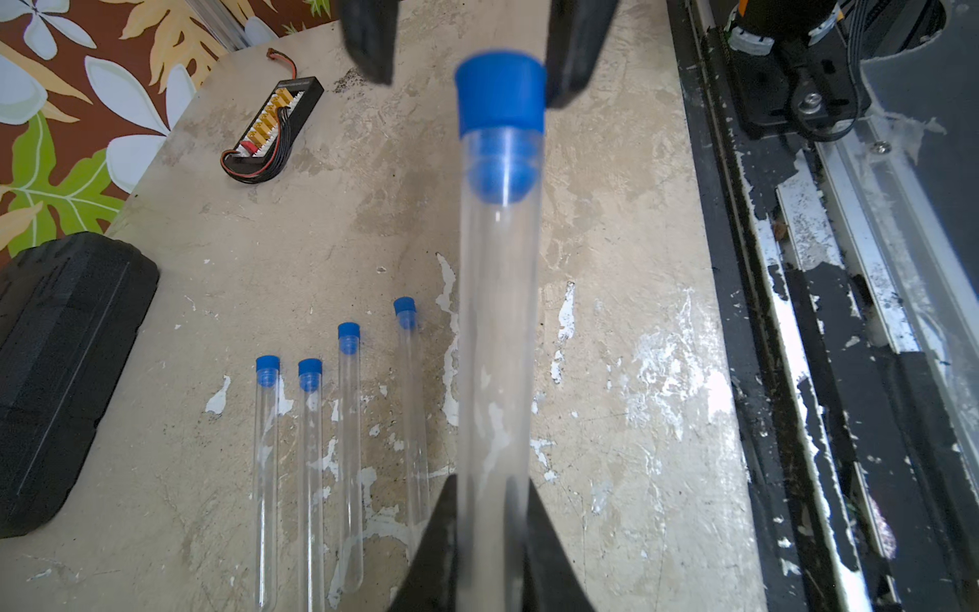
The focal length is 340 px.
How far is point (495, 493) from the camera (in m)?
0.066
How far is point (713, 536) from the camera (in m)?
0.171
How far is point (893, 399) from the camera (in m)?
0.172
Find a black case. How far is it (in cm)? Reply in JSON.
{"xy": [93, 324], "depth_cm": 31.5}
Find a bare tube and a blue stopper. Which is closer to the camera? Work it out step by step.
Bare tube: at (409, 349), depth ≈ 26.0 cm
Blue stopper: at (501, 79), depth ≈ 5.6 cm
Comparison: 5.6 < 26.0
Answer: blue stopper
